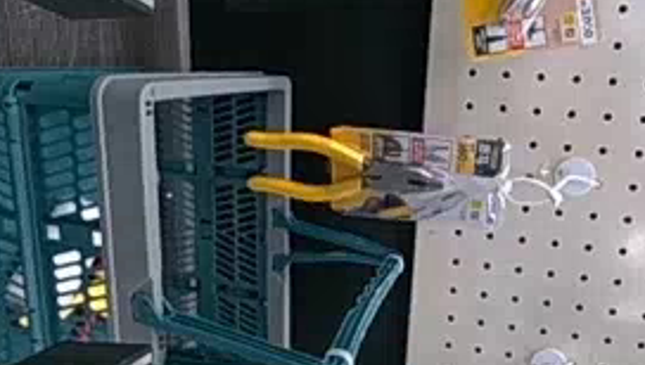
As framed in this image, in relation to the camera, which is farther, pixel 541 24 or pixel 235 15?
pixel 235 15

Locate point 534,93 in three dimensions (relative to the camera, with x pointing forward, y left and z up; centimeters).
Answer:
(41.9, -18.1, 7.6)

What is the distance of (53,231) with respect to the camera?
323mm

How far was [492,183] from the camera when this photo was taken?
36.6cm

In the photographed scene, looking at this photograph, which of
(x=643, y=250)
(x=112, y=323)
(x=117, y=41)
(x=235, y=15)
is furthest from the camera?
(x=235, y=15)

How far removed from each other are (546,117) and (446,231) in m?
0.14

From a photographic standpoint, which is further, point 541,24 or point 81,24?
point 81,24

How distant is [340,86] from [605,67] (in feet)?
0.80

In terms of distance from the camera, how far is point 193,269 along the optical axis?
528 mm

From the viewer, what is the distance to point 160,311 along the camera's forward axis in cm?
30.7

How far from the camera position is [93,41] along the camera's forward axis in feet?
1.49

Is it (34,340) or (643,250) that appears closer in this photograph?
(34,340)

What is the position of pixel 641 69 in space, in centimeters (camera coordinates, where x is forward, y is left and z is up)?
(38.7, -26.0, 9.3)

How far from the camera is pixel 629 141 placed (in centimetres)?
40.0

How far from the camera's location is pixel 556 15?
1.087 ft

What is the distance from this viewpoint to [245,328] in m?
0.52

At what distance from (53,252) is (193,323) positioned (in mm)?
97

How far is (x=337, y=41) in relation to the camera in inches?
19.72

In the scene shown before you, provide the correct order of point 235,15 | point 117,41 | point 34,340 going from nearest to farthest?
point 34,340 < point 117,41 < point 235,15

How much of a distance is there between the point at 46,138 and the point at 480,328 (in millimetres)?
385

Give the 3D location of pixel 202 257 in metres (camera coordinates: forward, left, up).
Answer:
(0.520, 0.114, -0.073)

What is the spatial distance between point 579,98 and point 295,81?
0.27m

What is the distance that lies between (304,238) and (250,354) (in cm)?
25.6
